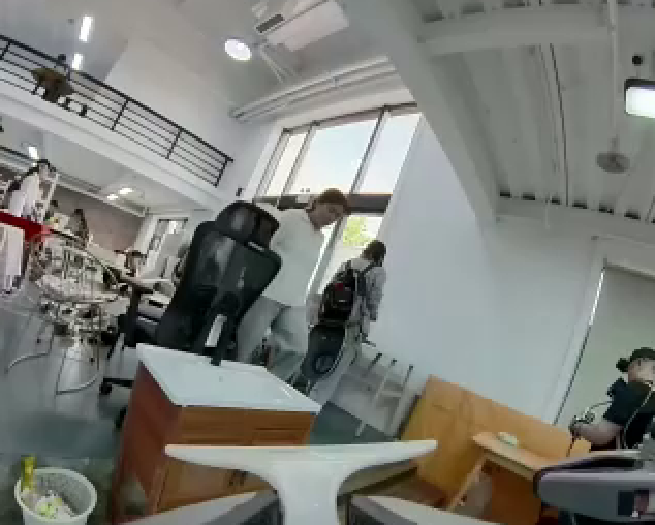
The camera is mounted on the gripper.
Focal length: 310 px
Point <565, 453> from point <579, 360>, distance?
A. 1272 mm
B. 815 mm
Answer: B
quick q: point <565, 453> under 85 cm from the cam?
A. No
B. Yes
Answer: A
